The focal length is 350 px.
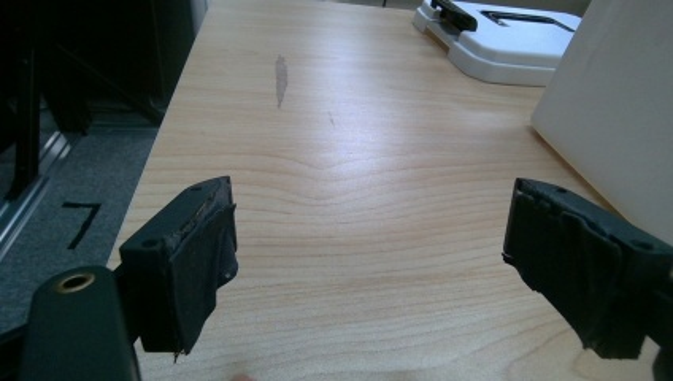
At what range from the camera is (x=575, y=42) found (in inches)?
8.51

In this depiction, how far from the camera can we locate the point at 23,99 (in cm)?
86.8

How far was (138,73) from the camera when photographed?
3.708 ft

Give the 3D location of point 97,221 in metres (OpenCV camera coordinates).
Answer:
(-0.650, 0.083, 0.929)

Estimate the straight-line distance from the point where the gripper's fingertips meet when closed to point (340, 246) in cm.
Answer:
4.5

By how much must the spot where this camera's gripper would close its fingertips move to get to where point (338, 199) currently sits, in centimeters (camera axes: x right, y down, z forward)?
(-0.8, -0.3, 6.4)

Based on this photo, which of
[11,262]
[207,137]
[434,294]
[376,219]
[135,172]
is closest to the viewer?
[434,294]

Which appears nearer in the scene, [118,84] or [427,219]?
[427,219]

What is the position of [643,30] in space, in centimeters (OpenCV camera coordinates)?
(15.9, -8.3, 17.8)

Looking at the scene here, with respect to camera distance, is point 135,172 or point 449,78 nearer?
point 449,78

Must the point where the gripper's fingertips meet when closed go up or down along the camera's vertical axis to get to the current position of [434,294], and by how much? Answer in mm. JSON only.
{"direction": "down", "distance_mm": 36}

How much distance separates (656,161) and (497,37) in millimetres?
209

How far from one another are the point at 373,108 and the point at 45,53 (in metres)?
1.101

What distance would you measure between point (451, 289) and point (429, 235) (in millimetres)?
30

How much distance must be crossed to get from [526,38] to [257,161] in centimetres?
30.8

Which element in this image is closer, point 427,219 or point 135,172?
point 427,219

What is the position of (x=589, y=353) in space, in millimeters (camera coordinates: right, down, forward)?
(99, 63, 133)

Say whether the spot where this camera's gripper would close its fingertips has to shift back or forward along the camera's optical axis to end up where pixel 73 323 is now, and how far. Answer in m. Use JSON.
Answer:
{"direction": "back", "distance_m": 0.064}

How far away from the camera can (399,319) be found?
0.132 meters

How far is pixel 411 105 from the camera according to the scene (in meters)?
0.266

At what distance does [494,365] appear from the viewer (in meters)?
0.124

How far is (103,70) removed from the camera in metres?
1.115

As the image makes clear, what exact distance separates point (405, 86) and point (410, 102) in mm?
28

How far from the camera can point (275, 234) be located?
155mm

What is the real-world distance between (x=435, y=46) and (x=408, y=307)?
328 mm

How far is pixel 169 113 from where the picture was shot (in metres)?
0.214

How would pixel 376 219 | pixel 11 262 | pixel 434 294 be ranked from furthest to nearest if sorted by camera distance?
pixel 11 262 → pixel 376 219 → pixel 434 294
